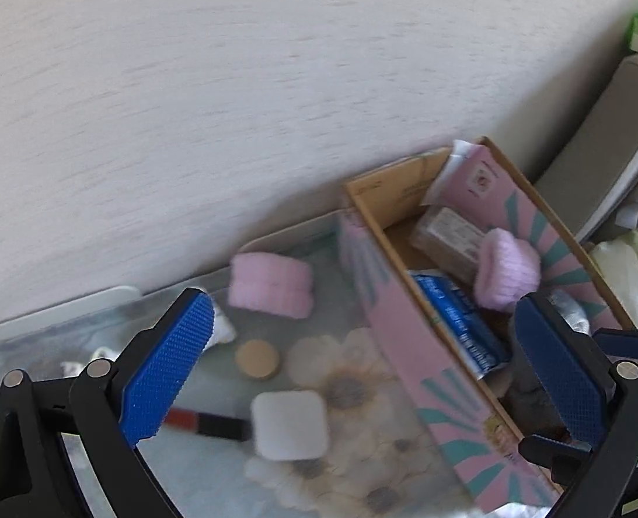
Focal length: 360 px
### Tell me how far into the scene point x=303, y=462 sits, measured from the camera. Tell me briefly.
I'd estimate 29.8 cm.

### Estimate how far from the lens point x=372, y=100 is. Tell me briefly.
It's about 26.6 cm away.

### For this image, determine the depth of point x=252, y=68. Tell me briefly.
Point x=252, y=68 sits about 19.4 cm away.

